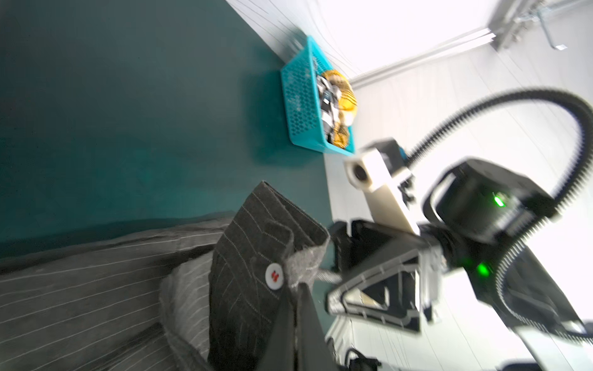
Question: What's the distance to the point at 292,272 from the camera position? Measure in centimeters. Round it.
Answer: 9 cm

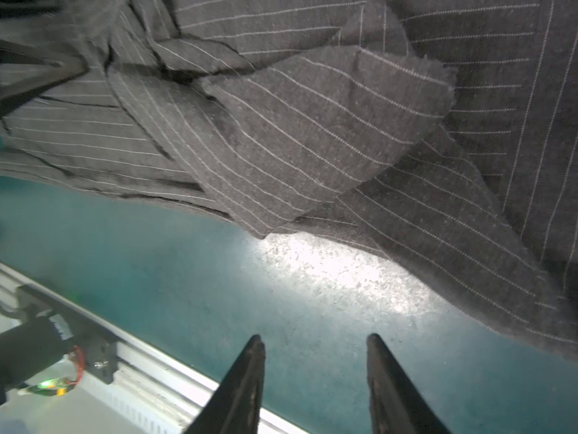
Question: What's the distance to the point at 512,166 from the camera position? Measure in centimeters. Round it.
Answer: 13 cm

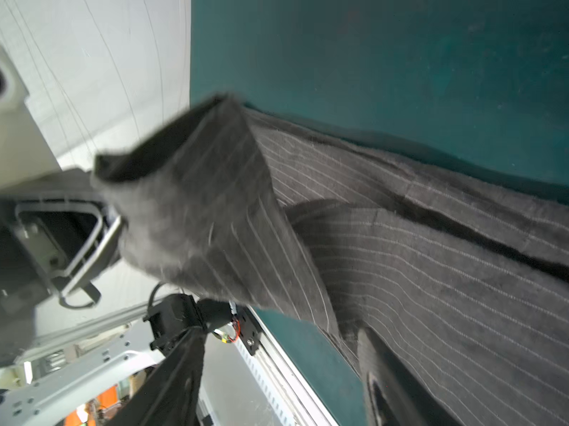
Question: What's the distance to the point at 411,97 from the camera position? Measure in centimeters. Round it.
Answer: 20 cm

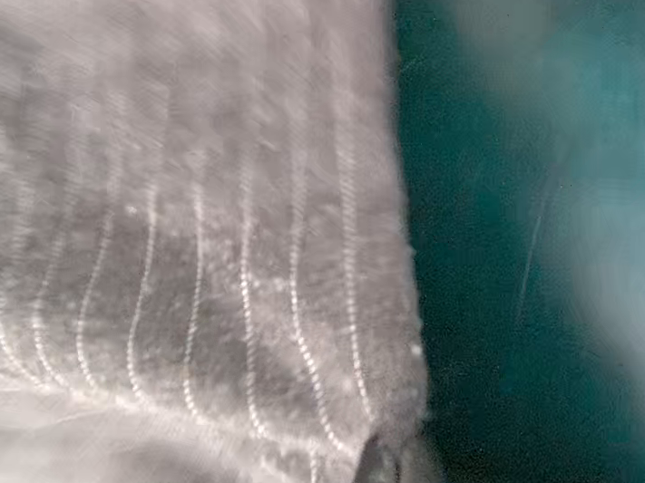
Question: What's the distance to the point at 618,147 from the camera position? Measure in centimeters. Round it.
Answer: 14 cm

